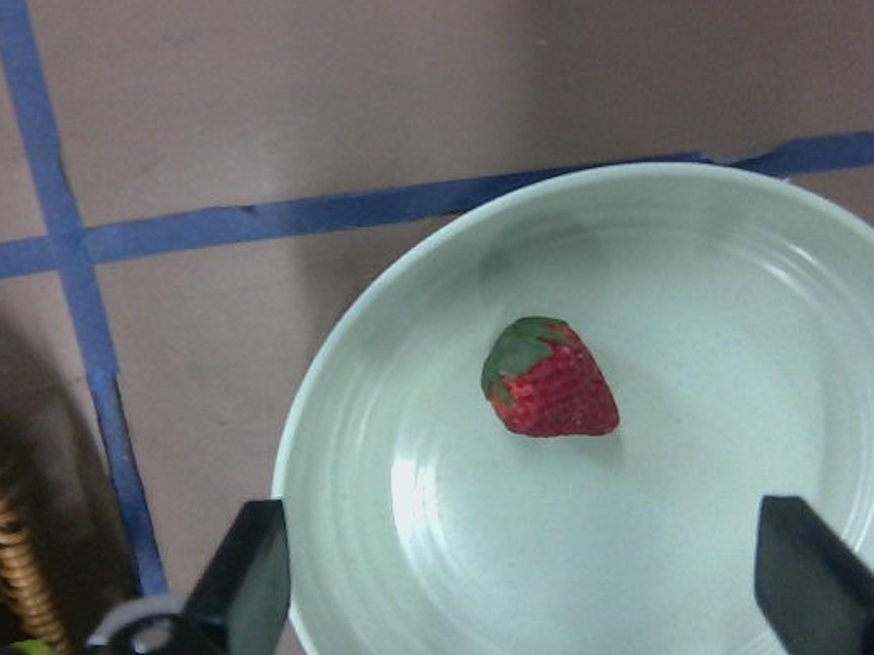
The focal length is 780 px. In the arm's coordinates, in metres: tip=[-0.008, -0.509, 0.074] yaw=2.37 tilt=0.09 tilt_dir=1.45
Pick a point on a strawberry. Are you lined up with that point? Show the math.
Strawberry: pixel (545, 388)
Spot straight below the gripper: (502, 427)
Error right in the image ≈ 0.011 m
Error up in the image ≈ 0.010 m
Image right, in the arm's axes = (cos(yaw), sin(yaw)) = (cos(2.37), sin(2.37)) = (-0.717, 0.697)
Image up, in the arm's axes = (-sin(yaw), cos(yaw)) = (-0.697, -0.717)
Move = error right * image right + error up * image up = 0.011 * (-0.717, 0.697) + 0.010 * (-0.697, -0.717) = (-0.015, 0.000) m
Goal = tip + move = (-0.008, -0.509) + (-0.015, 0.000) = (-0.023, -0.509) m
Length of the move = sqrt((-0.015)^2 + 0.000^2) = 0.015 m
Lined up (within 0.02 m)? 0.015 < 0.02, so yes
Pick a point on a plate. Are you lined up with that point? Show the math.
Plate: pixel (493, 578)
Spot straight below the gripper: (502, 427)
Error right in the image ≈ -0.002 m
Error up in the image ≈ -0.060 m
Image right, in the arm's axes = (cos(yaw), sin(yaw)) = (cos(2.37), sin(2.37)) = (-0.717, 0.697)
Image up, in the arm's axes = (-sin(yaw), cos(yaw)) = (-0.697, -0.717)
Move = error right * image right + error up * image up = -0.002 * (-0.717, 0.697) + (-0.060) * (-0.697, -0.717) = (0.043, 0.042) m
Goal = tip + move = (-0.008, -0.509) + (0.043, 0.042) = (0.035, -0.467) m
Length of the move = sqrt(0.043^2 + 0.042^2) = 0.060 m
Lined up (within 0.02 m)? 0.060 >= 0.02, so no
